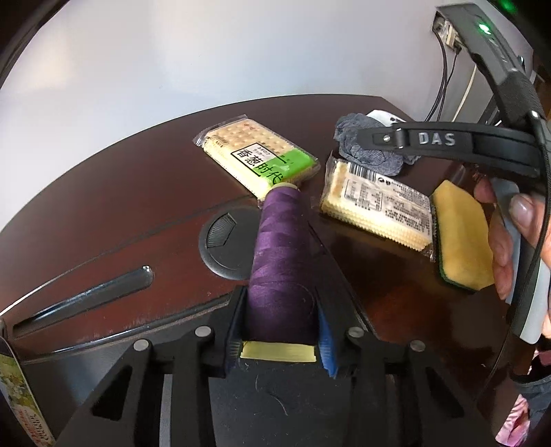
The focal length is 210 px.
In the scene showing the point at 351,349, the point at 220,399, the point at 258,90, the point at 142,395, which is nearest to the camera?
the point at 142,395

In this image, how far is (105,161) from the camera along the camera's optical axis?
198 mm

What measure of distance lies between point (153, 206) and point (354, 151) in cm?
18.5

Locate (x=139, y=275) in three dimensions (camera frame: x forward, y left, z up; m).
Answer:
(0.132, 0.100, -0.029)

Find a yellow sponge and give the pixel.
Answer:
[461, 237]

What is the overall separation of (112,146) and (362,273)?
0.338m

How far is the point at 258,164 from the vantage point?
0.165 metres

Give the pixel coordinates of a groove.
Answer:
(86, 299)

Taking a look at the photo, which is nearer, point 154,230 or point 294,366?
point 294,366

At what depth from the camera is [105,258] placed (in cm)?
13.5

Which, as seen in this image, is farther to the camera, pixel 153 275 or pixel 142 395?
pixel 153 275

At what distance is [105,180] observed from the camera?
0.180 metres

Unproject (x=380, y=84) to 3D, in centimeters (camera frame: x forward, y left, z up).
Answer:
(32.6, -22.3, 32.3)

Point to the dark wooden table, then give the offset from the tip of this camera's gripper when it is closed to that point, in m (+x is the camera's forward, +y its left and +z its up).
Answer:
[121,193], offset (0.040, 0.155, 0.078)

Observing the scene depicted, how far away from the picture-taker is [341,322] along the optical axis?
83 millimetres

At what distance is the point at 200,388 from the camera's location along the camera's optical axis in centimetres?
5.0

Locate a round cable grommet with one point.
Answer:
(224, 241)

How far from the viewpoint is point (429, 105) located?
0.427 metres

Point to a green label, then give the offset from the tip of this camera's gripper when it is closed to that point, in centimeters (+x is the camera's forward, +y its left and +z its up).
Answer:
[258, 158], offset (3.9, 1.3, 10.0)

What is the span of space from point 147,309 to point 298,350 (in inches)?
4.05

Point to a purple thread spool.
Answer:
[281, 258]

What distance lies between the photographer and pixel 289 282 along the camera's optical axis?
10.1 cm

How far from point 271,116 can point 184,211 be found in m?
0.177
